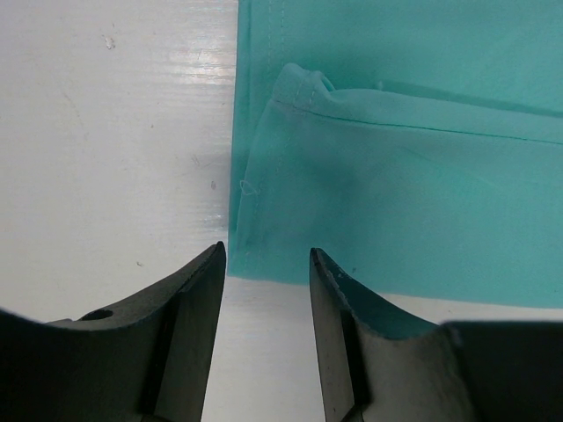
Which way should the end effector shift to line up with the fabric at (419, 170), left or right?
Right
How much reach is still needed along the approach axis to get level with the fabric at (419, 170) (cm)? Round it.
5 centimetres
